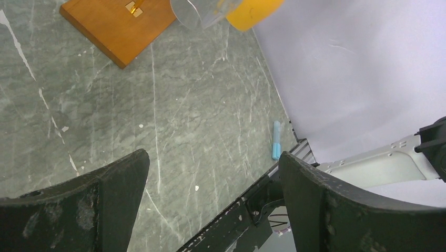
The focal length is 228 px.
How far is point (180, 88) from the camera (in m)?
0.471
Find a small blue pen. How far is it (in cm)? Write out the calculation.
Location: (276, 139)
Edge pixels: (276, 120), (276, 160)
Size in pixels = 160 − 120 = 40 px
Real size ≈ 12.0 cm
Distance from the camera = focal length × real size ÷ size in pixels = 228 × 12.0 ÷ 40 = 68.4 cm
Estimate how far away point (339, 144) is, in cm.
71.7
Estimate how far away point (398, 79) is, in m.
0.566
